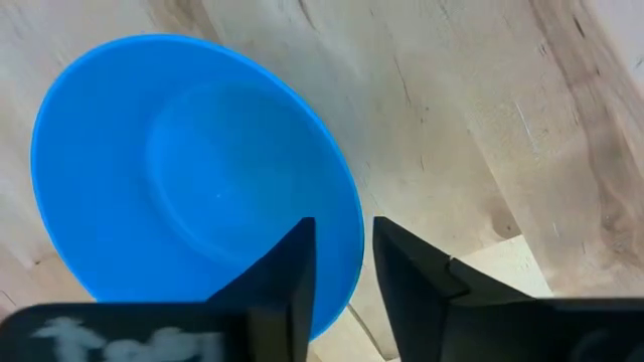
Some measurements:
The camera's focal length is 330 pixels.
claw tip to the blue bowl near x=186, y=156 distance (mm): 88
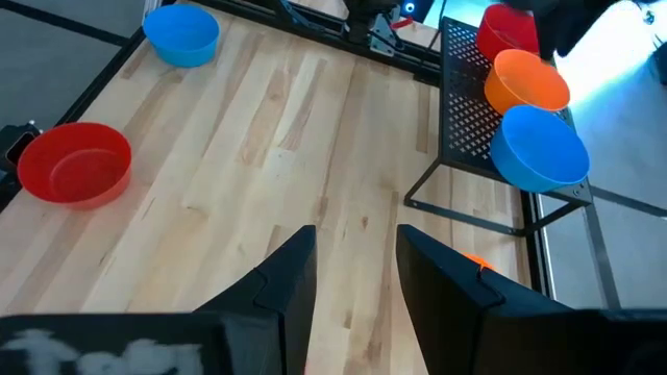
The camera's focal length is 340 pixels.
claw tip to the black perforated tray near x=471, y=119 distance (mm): 427
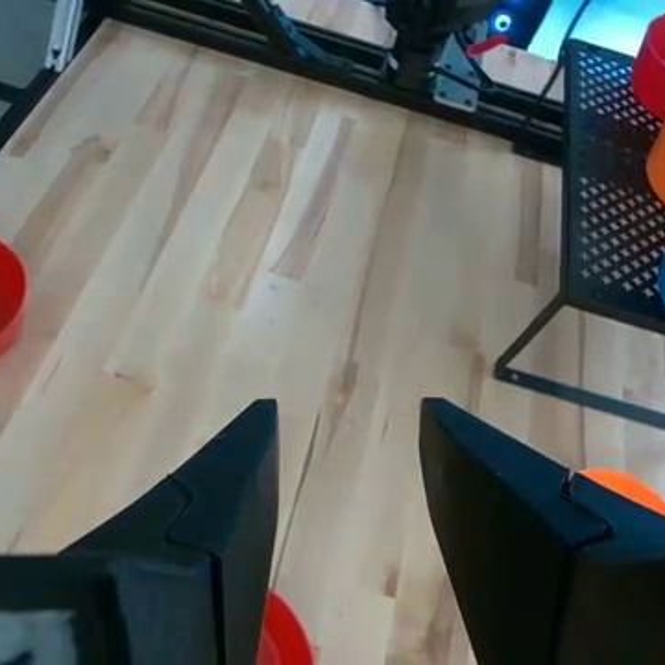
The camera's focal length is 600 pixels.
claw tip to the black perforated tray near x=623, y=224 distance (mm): 433
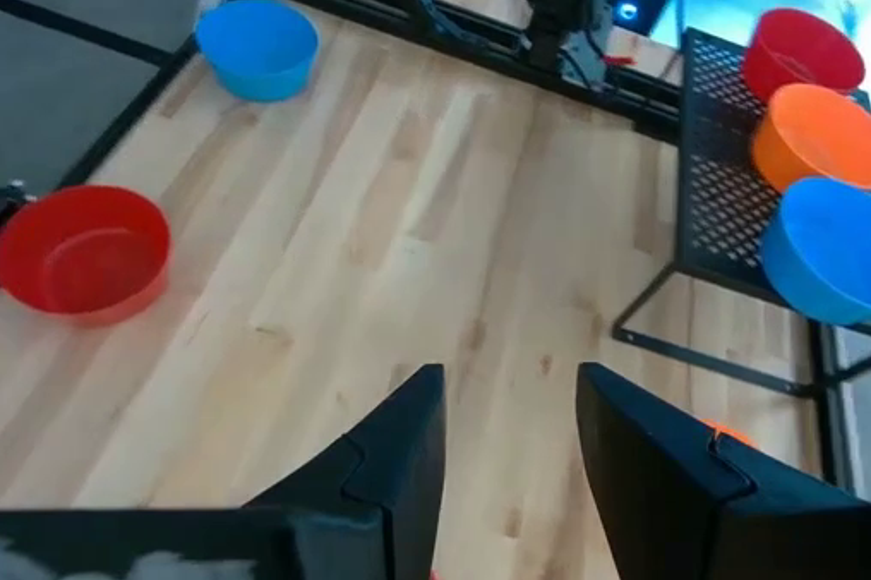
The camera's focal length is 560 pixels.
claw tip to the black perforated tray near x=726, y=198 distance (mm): 429
